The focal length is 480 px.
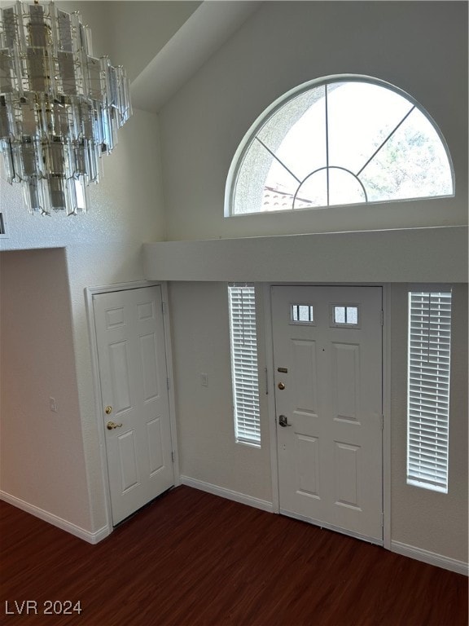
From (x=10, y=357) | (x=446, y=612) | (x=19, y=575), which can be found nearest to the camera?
(x=446, y=612)

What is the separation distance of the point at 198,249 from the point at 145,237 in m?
0.68

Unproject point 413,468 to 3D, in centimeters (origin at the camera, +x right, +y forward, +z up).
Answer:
(133, 355, -115)

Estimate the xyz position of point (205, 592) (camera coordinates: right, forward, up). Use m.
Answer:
(-0.21, 3.41, -2.00)

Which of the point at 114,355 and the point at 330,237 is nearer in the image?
the point at 330,237

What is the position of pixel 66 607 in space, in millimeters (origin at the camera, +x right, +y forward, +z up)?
(-1179, 3348, -2064)

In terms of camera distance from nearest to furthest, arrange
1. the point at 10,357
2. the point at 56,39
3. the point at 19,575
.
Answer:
the point at 56,39, the point at 19,575, the point at 10,357

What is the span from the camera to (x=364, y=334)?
3.59 m

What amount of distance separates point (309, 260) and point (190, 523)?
2568 millimetres

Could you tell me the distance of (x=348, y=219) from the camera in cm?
353

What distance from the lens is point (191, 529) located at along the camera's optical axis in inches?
164

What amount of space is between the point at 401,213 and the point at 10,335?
3474 mm

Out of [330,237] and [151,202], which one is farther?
[151,202]

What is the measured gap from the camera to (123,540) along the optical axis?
13.3ft

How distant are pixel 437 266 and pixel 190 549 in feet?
9.51

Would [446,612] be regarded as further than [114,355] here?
No

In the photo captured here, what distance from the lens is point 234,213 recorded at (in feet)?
13.6

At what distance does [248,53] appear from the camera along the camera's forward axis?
12.4ft

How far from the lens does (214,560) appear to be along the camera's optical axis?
148 inches

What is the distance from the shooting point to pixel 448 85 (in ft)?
9.94

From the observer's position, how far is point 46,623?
320cm

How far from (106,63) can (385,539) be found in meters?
3.71

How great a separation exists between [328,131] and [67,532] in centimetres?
400
